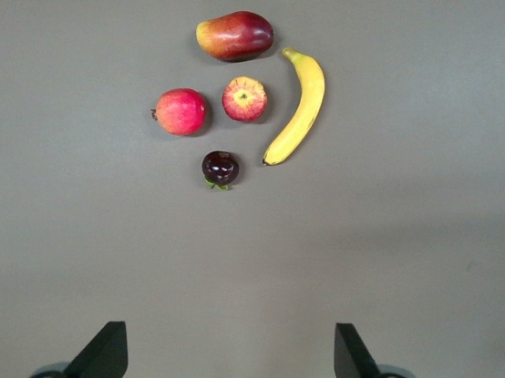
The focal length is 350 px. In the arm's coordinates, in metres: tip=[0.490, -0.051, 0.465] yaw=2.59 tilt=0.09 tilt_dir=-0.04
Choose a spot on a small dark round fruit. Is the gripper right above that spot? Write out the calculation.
Small dark round fruit: at (220, 167)
Going straight down, the gripper lands at: (268, 207)
Gap right in the image: about -0.075 m
Gap up in the image: about 0.074 m
Image right, in the arm's axes = (cos(yaw), sin(yaw)) = (cos(2.59), sin(2.59)) = (-0.852, 0.524)
Image up, in the arm's axes = (-sin(yaw), cos(yaw)) = (-0.524, -0.852)
Move = gap right * image right + gap up * image up = -0.075 * (-0.852, 0.524) + 0.074 * (-0.524, -0.852) = (0.025, -0.102) m
Goal = tip + move = (0.490, -0.051) + (0.025, -0.102) = (0.515, -0.153) m
Distance to move = sqrt(0.025^2 + (-0.102)^2) = 0.105 m
Lined up (within 0.02 m)? 0.105 >= 0.02, so no
